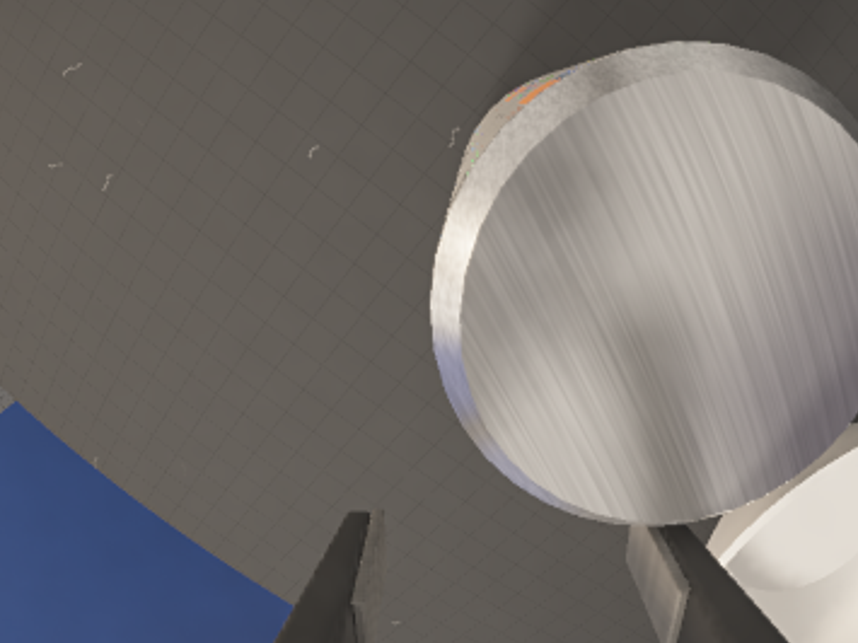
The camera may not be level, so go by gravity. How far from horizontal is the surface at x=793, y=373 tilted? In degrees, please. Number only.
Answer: 0
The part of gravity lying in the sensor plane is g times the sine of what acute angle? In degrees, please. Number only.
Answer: 21
